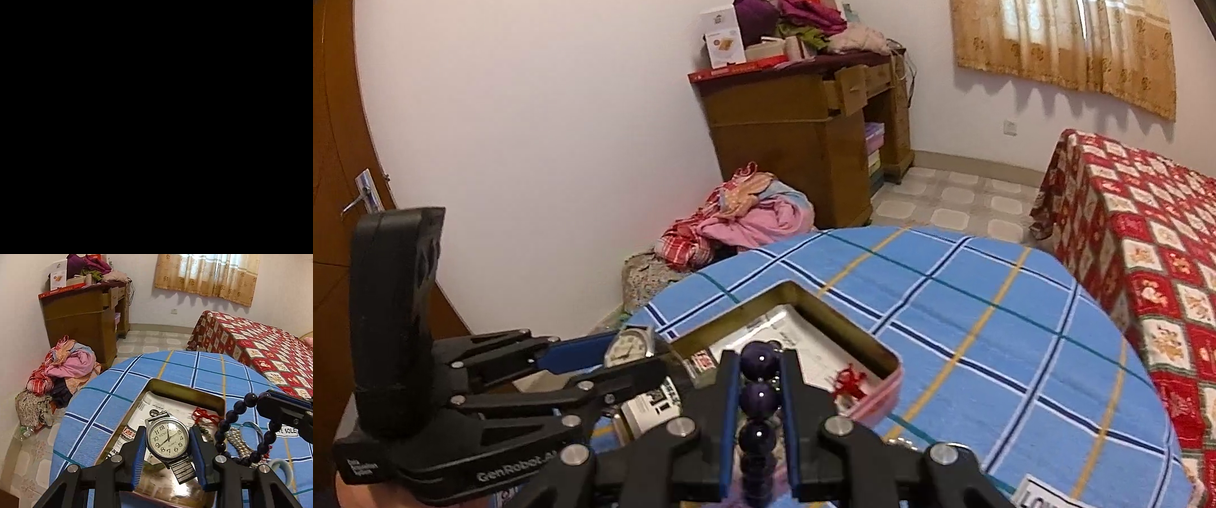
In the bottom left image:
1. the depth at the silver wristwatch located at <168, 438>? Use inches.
4.2 in.
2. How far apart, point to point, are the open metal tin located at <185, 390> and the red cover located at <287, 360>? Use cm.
68.4 cm.
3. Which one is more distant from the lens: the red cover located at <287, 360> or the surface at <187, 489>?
The red cover located at <287, 360>.
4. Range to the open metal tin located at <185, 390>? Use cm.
27.0 cm.
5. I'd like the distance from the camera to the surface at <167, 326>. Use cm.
218.1 cm.
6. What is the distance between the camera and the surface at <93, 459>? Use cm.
18.3 cm.
